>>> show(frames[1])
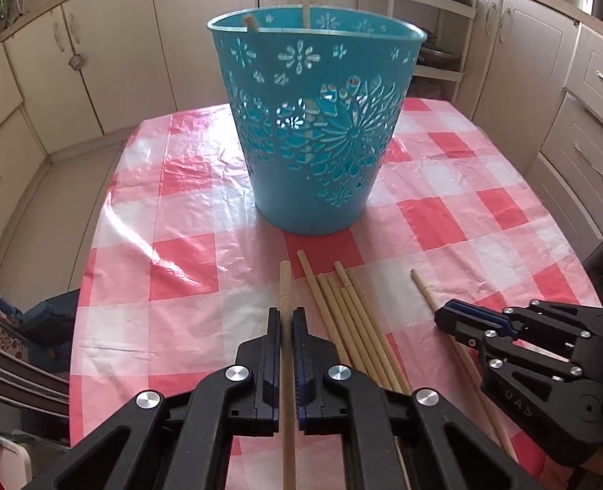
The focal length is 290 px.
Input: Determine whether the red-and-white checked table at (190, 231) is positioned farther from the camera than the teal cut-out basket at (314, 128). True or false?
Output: true
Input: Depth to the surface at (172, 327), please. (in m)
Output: roughly 0.177 m
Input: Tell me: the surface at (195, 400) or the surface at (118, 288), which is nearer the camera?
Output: the surface at (195, 400)
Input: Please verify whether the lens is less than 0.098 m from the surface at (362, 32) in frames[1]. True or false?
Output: false
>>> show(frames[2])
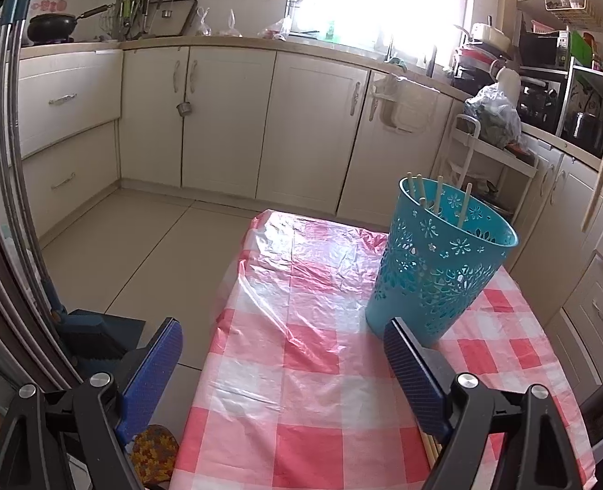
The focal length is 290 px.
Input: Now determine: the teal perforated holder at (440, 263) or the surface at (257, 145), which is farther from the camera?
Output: the surface at (257, 145)
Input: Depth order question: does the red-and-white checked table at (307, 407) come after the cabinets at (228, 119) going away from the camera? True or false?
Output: false
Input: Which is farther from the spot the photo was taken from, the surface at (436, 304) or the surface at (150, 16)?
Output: the surface at (150, 16)
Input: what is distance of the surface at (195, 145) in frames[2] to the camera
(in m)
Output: roughly 1.151 m
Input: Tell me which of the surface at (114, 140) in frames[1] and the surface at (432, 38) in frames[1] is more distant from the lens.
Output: the surface at (114, 140) in frames[1]
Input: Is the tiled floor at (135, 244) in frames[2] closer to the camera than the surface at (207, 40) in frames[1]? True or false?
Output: false
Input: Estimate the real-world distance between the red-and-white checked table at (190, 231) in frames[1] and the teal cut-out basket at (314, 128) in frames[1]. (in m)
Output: roughly 0.141 m
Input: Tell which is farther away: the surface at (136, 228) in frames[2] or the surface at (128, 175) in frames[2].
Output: the surface at (128, 175) in frames[2]
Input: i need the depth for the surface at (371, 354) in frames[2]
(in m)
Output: roughly 0.280 m
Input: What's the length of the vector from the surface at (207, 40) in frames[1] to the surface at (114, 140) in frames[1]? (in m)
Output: roughly 0.623 m
